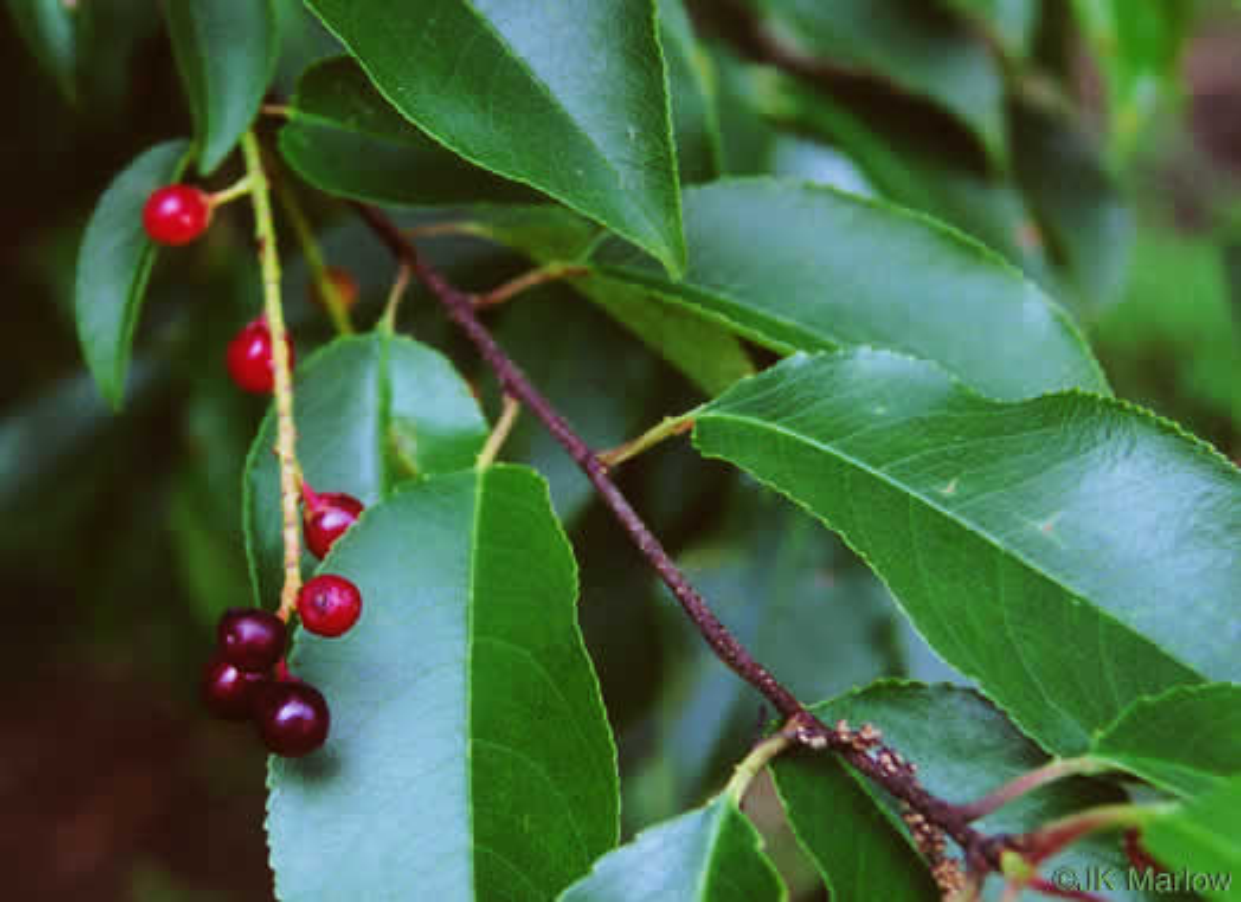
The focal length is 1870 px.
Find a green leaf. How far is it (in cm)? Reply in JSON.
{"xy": [863, 285], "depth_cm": 24.1}
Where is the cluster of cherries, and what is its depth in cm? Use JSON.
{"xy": [323, 522], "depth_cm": 21.8}
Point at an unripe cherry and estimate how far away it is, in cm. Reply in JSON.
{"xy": [254, 358], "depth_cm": 24.2}
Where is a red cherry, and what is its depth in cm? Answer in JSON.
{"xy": [290, 718], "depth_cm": 19.6}
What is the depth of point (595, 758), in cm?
20.0
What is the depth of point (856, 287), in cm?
24.1
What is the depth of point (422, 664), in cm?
20.6
